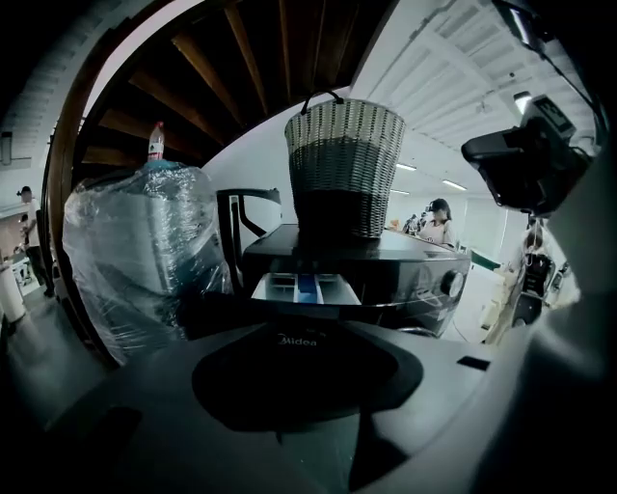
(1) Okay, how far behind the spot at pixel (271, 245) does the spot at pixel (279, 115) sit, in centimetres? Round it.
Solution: 100 cm
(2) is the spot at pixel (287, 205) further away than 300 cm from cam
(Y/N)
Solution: N
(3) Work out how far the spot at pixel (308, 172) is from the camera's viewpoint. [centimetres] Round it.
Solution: 43 cm
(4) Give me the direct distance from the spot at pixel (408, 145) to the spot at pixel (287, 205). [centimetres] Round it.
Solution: 313 cm
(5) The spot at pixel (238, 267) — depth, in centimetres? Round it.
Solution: 116 cm
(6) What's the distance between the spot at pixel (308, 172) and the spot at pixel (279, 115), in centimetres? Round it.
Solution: 159 cm
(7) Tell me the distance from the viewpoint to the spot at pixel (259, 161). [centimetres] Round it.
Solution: 149 cm
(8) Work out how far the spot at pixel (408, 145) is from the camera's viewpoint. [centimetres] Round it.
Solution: 245 cm
